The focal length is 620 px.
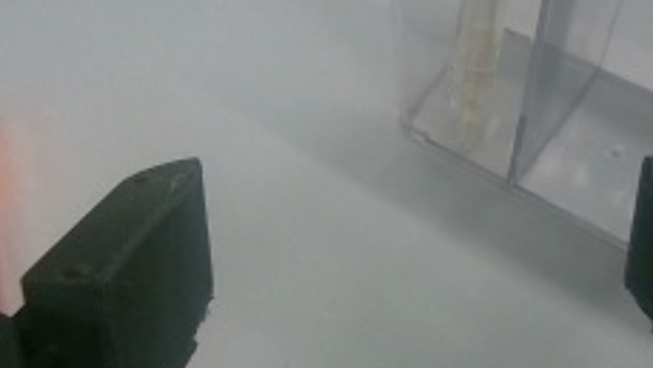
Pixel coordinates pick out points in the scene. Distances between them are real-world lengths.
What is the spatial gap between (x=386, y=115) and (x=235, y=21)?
2.91 inches

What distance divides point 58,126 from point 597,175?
17.4 centimetres

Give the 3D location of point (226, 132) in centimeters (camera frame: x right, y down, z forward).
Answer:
(-3.2, -1.7, 20.6)

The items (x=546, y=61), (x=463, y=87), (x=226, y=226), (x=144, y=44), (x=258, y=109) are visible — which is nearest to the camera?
(x=546, y=61)

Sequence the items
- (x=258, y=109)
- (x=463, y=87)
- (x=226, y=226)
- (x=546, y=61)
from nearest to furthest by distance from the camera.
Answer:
(x=546, y=61) < (x=463, y=87) < (x=226, y=226) < (x=258, y=109)

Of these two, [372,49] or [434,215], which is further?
[372,49]

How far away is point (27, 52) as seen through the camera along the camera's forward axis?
0.240 meters

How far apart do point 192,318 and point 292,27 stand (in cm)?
15.8

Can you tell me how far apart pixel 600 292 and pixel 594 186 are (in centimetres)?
3.1

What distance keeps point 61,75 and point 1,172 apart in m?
0.043

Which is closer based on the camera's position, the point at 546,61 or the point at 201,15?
the point at 546,61

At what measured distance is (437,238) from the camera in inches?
6.87

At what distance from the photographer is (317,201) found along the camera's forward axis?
0.612 feet

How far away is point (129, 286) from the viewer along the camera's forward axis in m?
0.074

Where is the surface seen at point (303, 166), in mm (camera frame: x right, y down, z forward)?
(-7, -5, 194)

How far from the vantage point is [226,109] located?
0.694 ft

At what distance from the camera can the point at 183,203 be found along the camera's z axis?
0.297 ft

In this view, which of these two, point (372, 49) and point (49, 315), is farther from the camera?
point (372, 49)

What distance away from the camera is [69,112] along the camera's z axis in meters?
0.219

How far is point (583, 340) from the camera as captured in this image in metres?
0.153

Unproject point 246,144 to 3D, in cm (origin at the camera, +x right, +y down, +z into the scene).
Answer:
(-2.5, -1.3, 20.2)

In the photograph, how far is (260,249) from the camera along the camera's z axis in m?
0.180

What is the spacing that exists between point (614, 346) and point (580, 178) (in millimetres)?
49
